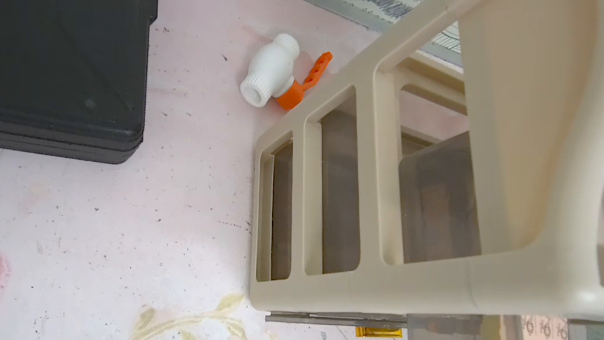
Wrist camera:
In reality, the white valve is 4.6 centimetres wide.
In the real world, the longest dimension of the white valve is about 7.5 centimetres.
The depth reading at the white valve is 37.4 centimetres.
